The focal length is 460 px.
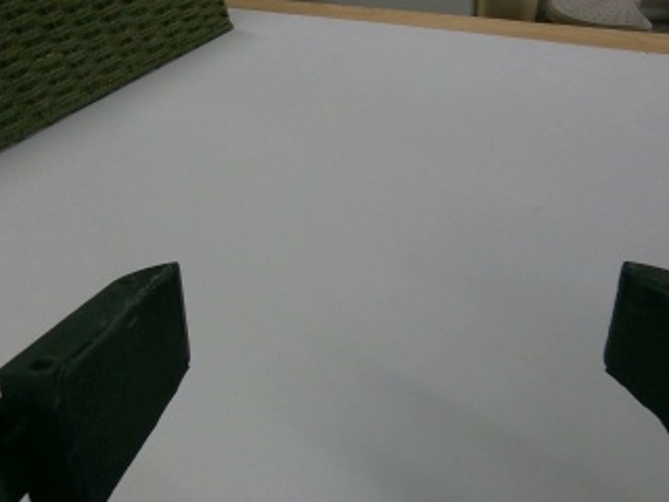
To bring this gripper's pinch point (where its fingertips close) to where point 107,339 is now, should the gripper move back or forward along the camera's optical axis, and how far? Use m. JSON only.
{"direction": "back", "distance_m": 0.042}

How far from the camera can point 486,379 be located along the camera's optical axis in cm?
18.2

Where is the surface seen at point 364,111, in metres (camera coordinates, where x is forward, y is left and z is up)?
(0.352, -0.024, 0.108)

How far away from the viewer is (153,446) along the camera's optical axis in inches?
7.33

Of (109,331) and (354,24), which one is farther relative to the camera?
(354,24)

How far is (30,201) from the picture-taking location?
0.333 m

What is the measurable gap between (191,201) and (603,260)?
9.59 inches

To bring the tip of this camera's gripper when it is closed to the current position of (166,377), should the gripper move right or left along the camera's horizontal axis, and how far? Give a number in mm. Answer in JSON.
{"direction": "left", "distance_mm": 45}

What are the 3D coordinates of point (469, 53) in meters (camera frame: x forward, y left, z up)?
(0.398, -0.120, 0.176)

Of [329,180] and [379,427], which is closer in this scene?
[379,427]

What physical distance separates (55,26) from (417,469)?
0.447 m

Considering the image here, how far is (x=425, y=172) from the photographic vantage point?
0.286m

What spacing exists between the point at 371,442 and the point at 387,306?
0.065m

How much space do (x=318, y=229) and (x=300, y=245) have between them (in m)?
0.016

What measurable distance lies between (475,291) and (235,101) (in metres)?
0.282

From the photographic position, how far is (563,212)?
242 millimetres

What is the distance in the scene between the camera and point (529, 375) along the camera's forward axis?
18.0cm

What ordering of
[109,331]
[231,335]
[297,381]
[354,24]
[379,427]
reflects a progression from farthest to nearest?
[354,24] > [231,335] > [297,381] > [379,427] > [109,331]

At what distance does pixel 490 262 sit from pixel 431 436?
0.309 feet

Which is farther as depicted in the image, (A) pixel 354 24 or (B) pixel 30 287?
(A) pixel 354 24

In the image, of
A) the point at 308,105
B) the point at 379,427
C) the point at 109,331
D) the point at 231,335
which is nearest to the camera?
the point at 109,331

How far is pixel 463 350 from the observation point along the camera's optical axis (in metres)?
0.193

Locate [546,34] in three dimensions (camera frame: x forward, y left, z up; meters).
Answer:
(0.442, -0.212, 0.216)

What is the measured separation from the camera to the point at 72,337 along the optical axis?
68 mm

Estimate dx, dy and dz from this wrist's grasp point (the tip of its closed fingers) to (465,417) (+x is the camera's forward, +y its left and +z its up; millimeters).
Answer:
(61, -37, -58)

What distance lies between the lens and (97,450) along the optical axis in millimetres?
67

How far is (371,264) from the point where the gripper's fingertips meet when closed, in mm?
126
